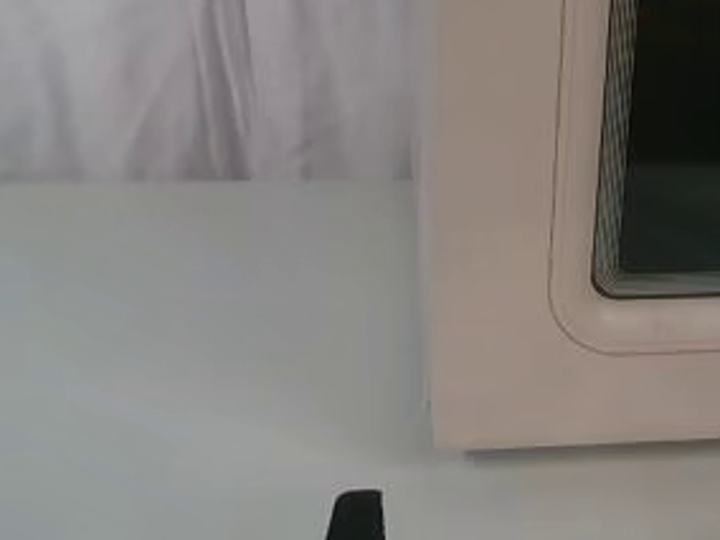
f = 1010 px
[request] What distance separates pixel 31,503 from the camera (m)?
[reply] 0.382 m
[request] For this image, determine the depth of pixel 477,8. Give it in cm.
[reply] 28.3 cm
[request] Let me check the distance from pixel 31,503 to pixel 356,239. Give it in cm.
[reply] 23.4 cm
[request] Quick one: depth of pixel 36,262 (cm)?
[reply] 55.1 cm
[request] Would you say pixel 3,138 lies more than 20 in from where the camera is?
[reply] yes
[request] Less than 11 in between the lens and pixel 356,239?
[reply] no
